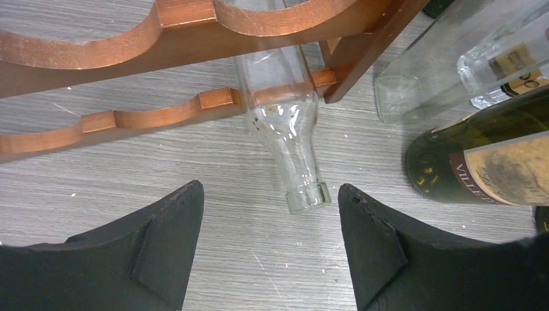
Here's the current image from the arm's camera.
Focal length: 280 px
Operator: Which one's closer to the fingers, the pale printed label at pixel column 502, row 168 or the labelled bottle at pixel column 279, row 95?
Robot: The labelled bottle
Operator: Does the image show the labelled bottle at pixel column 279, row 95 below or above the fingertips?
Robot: Above
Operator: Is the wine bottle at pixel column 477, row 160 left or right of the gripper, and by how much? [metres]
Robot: Right by 0.138 m
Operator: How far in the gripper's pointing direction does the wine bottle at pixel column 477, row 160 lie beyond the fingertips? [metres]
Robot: Roughly 0.035 m
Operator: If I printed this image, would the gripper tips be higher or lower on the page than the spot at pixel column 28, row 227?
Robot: Higher
